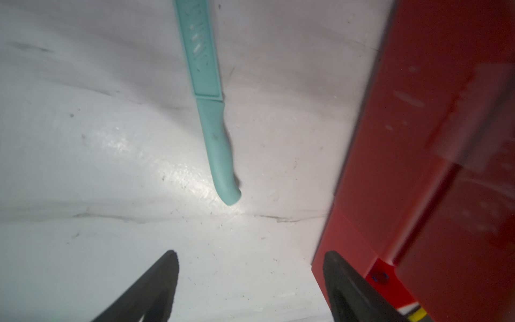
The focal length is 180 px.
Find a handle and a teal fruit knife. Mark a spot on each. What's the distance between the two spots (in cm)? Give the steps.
Handle: pixel (210, 108), depth ≈ 12.4 cm
Teal fruit knife: pixel (192, 10), depth ≈ 10.2 cm
Offset in the image plane ≈ 4.6 cm
Depth offset = 12.4 − 10.2 = 2.2 cm
Distance = √(offset in the image plane² + depth offset²) = √(4.6² + 2.2²) = 5.1 cm
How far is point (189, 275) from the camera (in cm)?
20.3
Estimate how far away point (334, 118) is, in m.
0.16
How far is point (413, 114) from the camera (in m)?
0.12
